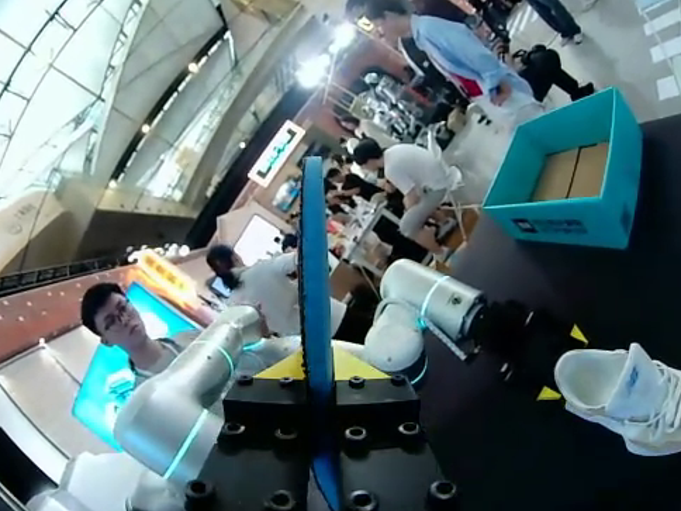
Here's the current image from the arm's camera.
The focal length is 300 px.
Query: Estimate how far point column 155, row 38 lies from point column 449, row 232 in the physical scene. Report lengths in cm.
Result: 542.7 centimetres
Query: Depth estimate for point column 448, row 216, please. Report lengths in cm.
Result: Approximately 269.4 centimetres.
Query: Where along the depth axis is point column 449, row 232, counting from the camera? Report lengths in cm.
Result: About 259.3 centimetres.
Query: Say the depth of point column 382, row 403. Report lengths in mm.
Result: That's 76 millimetres.
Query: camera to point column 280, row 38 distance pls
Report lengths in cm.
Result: Its depth is about 516.7 centimetres.
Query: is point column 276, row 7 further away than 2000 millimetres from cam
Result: Yes.
